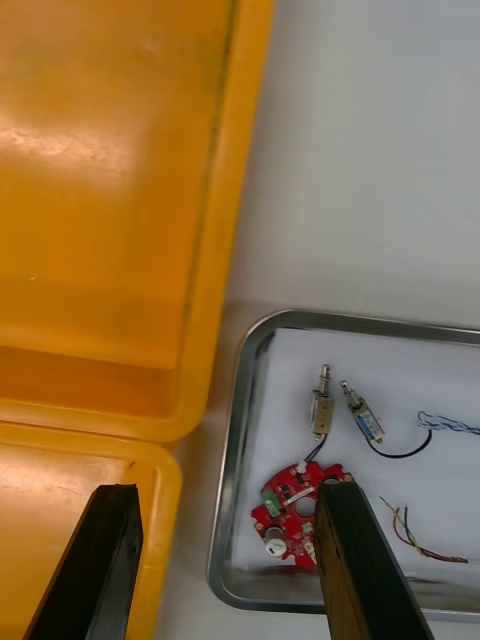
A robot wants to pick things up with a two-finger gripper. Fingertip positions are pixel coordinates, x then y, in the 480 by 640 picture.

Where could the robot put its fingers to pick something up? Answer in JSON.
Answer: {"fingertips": [[346, 433], [385, 407]]}

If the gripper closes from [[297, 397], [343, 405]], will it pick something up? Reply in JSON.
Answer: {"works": true}

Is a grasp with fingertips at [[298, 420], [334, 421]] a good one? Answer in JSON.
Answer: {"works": true}

